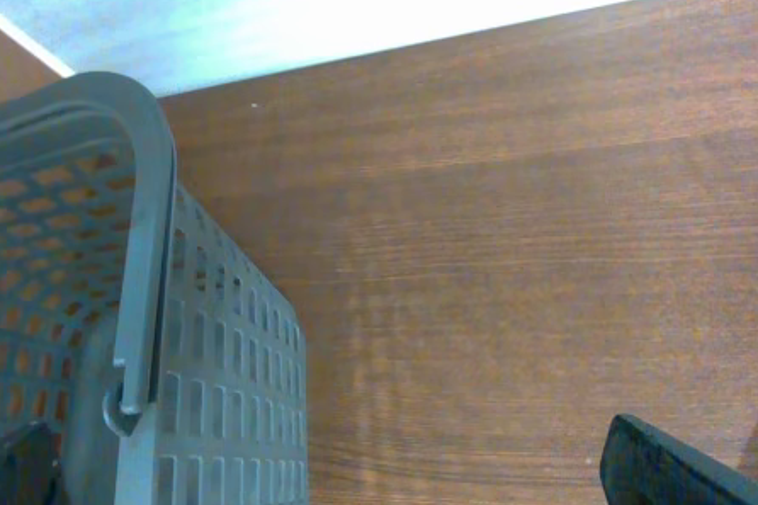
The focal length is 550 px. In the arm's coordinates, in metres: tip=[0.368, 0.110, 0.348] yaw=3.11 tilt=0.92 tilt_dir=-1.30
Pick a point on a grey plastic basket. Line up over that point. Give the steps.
Grey plastic basket: at (17, 272)
Where the gripper would land: (507, 480)
Gap right in the picture ≈ -0.343 m
Gap up in the picture ≈ 0.147 m
Picture right, in the arm's axes = (cos(yaw), sin(yaw)) = (cos(3.11), sin(3.11)) = (-1.000, 0.032)
Picture up, in the arm's axes = (-sin(yaw), cos(yaw)) = (-0.032, -1.000)
Move = gap right * picture right + gap up * picture up = -0.343 * (-1.000, 0.032) + 0.147 * (-0.032, -1.000) = (0.338, -0.158) m
New position = tip + move = (0.368, 0.110) + (0.338, -0.158) = (0.706, -0.048) m
Distance to move = sqrt(0.338^2 + (-0.158)^2) = 0.373 m
Lined up already (within 0.02 m)? 0.373 >= 0.02, so no
